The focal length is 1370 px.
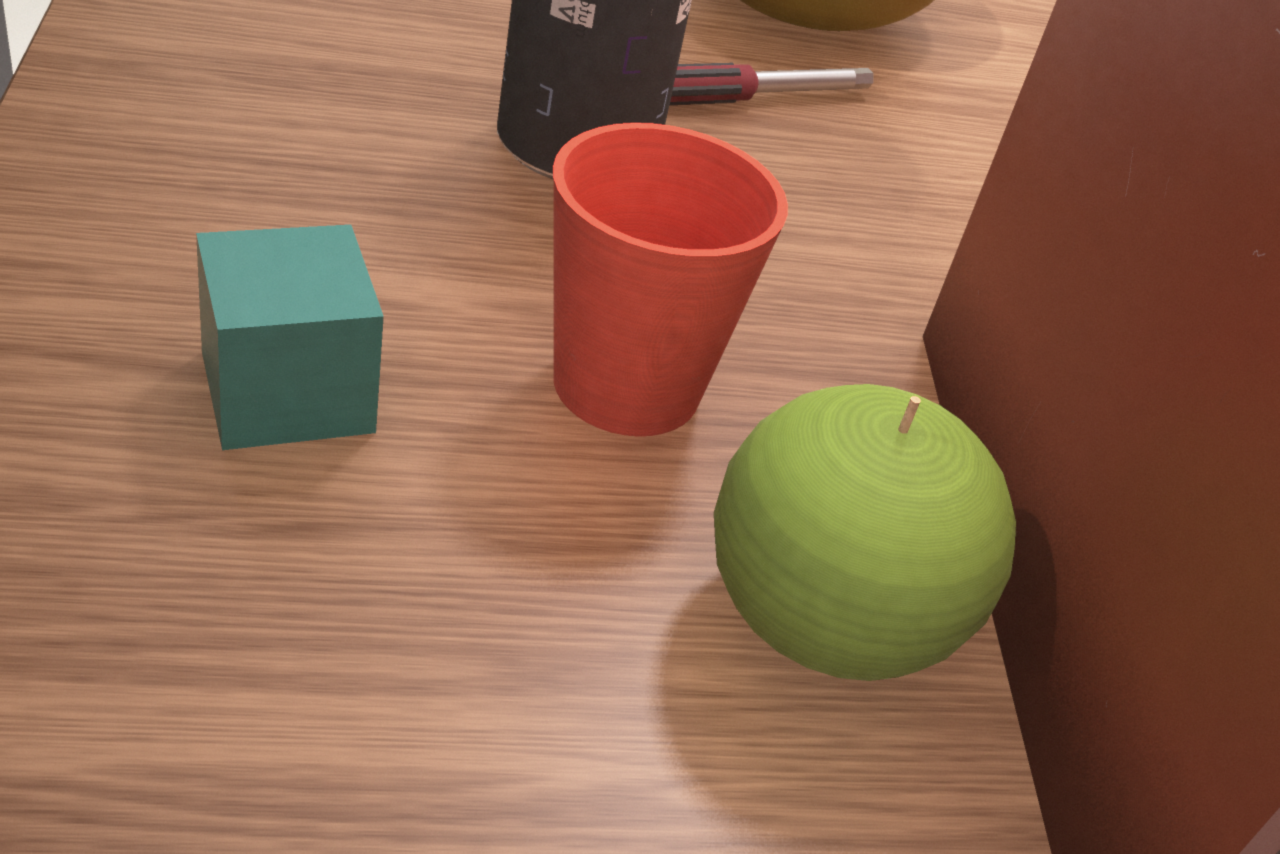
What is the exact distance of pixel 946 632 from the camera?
33.5 centimetres

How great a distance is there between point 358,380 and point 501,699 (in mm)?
105

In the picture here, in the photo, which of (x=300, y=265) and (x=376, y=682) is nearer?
(x=376, y=682)

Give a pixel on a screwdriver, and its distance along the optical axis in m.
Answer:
(750, 82), 0.595 m

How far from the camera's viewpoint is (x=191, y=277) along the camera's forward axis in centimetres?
44.9

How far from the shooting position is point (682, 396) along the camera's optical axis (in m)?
0.421

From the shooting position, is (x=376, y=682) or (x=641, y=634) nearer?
(x=376, y=682)

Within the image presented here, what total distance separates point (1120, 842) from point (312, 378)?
0.792ft

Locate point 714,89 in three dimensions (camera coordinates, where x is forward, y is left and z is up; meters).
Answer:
(0.588, -0.032, 0.145)

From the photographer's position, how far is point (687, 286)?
38.1 cm

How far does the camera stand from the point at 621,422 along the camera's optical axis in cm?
42.5

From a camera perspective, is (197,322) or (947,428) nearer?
(947,428)

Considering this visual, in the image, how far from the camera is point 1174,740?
292 mm

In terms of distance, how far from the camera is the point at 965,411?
443 mm

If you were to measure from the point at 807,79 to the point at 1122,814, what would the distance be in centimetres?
38.7

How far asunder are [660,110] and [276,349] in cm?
20.9

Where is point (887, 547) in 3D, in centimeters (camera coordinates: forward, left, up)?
(32.4, -5.9, -2.9)

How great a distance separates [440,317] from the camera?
1.498 feet
